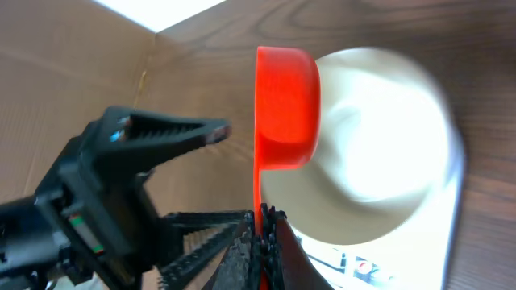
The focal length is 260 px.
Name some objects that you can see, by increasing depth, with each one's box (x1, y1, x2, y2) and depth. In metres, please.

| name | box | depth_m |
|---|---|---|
| white bowl | [262, 48, 457, 245] | 0.247 |
| cardboard box | [0, 0, 252, 213] | 0.714 |

